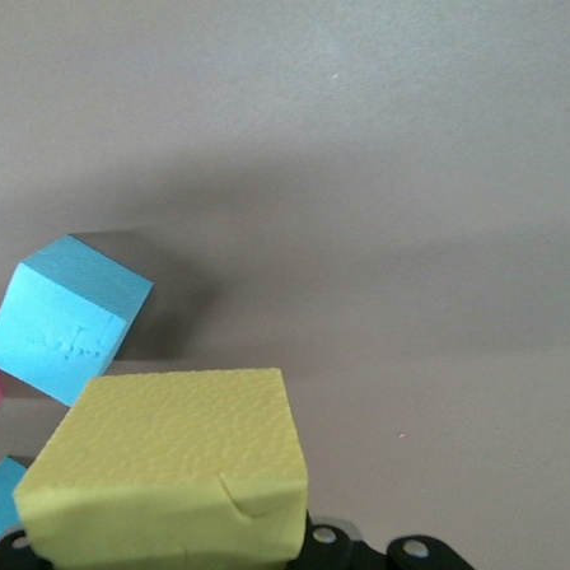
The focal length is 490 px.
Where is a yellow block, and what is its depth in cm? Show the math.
Position in the image: (164, 490)
Edge pixels: (15, 491), (305, 488)
Size in pixels = sqrt((305 - 15)^2 + (491 - 488)^2) = 290 px
True size ≈ 5.8 cm
Depth = focal length * true size / size in pixels = 490 * 5.8 / 290 = 9.8 cm
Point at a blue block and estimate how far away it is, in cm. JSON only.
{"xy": [71, 302], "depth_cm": 23.9}
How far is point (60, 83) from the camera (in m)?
0.255
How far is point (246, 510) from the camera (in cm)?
9.9
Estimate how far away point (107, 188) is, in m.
0.273
